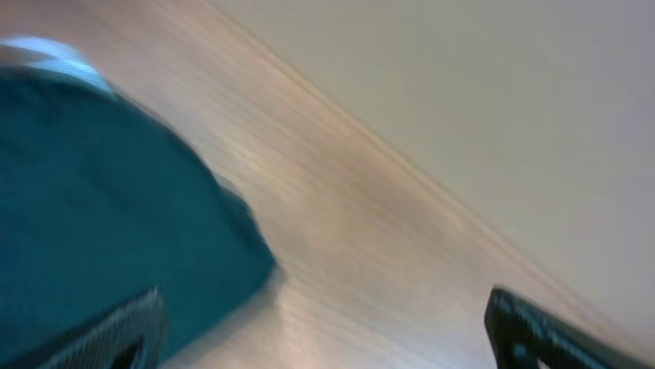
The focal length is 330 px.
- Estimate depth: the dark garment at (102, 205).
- About 31.2 centimetres from the camera.
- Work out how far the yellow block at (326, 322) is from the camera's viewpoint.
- There isn't a yellow block in this view.
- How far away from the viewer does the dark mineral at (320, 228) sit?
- The camera can't see the dark mineral from here.
